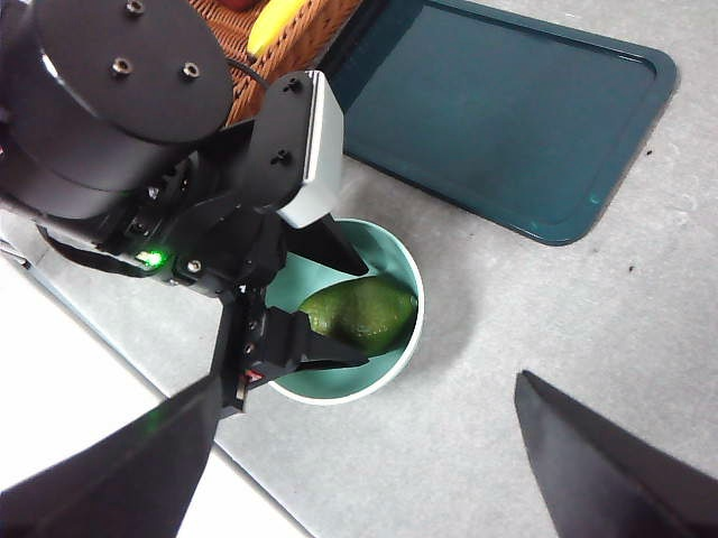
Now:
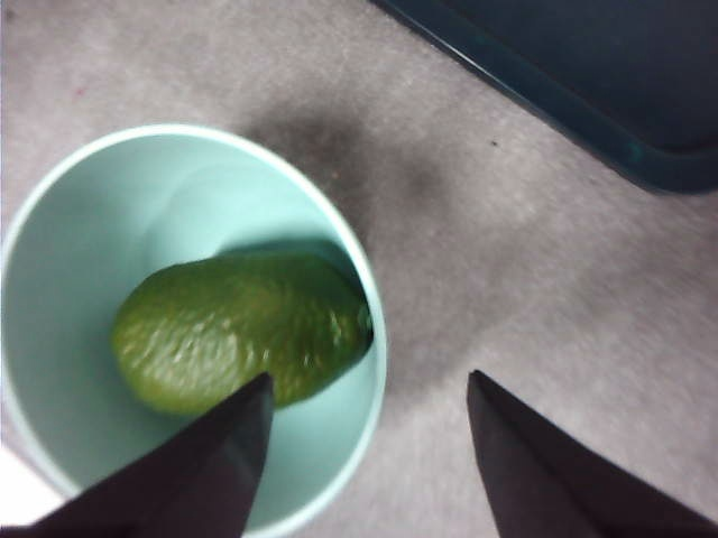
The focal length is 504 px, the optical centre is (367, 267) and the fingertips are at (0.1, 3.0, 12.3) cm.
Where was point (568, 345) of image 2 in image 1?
[523, 323]
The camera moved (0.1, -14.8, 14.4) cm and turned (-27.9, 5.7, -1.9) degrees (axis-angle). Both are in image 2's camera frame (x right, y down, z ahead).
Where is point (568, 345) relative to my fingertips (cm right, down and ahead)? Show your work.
In image 1: (523, 323)
Lens distortion: small
With the camera's turn undone = (523, 323) rotated by (27.9, -5.7, 1.9) degrees = (479, 74)
Disparity in y = 74 − 345 = -271 px
Pixels from centre = 74 − 267 = -193 px
Depth = (focal length × move down − pixels from centre × move ahead) / disparity = (504 × (-14.8) − (-193) × 14.4) / (-271) = (-7459.2 − (-2779.2)) / (-271) = -4680 / (-271) = 17.3 cm
Right of the camera = (x − centre x) × depth / focal length = (568 − 367) × 17.3 / 504 = 6.9 cm
Down from the camera = (y − centre y) × depth / focal length = (345 − 267) × 17.3 / 504 = 2.7 cm
From the fingertips = (right, down, depth) − fingertips = (6.9, 2.7, 17.3) − (0.1, 3.0, 12.3) = (6.8, -0.3, 5.0) cm
Between the fingers? no
